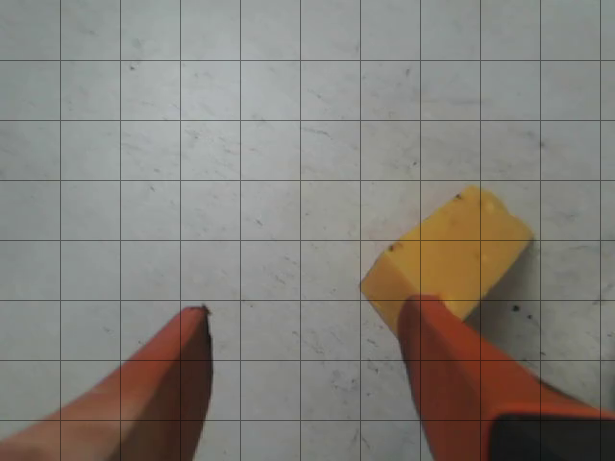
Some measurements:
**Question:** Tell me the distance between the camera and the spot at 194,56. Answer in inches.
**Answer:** 9.6 inches.

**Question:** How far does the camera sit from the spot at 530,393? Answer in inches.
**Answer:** 3.0 inches.

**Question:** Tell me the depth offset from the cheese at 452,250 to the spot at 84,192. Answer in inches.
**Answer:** 2.7 inches.

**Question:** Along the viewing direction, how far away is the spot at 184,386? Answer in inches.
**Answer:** 3.2 inches.

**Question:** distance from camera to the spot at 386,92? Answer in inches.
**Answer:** 8.6 inches.

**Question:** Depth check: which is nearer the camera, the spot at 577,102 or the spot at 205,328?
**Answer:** The spot at 205,328.

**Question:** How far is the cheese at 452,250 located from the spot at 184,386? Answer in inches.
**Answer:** 4.6 inches.

